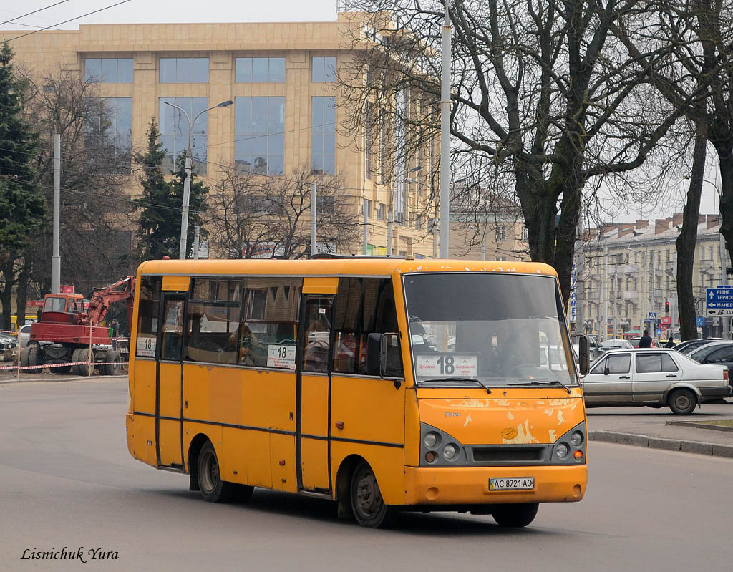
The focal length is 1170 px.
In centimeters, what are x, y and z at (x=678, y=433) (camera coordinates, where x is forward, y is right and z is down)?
(2089, 556, 263)

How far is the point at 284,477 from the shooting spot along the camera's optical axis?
37.2 ft

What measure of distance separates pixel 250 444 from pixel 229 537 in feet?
7.32

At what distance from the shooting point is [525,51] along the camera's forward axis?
29234 millimetres

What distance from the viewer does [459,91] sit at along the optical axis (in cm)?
3092

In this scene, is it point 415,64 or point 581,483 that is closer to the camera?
point 581,483

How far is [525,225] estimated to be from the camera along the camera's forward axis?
1250 inches

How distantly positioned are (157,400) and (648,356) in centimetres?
1641

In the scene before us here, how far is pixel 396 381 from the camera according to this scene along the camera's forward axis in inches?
393

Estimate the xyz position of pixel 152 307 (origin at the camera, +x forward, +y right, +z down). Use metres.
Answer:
(13.91, -2.54, 0.25)

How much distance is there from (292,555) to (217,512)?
3.00 meters

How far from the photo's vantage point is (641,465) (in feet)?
55.9

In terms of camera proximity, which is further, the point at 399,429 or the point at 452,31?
the point at 452,31

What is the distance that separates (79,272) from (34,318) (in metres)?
11.9

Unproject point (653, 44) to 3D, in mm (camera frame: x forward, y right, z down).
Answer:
(28922, 7073, -5951)

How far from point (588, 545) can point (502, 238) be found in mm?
28999

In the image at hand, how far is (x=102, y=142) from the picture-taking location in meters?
65.9

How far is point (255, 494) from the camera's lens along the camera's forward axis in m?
13.6

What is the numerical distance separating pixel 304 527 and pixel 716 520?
4093mm

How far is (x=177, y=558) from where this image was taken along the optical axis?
849 centimetres

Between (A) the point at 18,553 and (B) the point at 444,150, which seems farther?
(B) the point at 444,150

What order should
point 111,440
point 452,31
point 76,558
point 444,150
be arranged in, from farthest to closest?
1. point 452,31
2. point 444,150
3. point 111,440
4. point 76,558

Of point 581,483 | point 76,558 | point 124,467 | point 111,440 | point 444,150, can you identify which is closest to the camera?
point 76,558
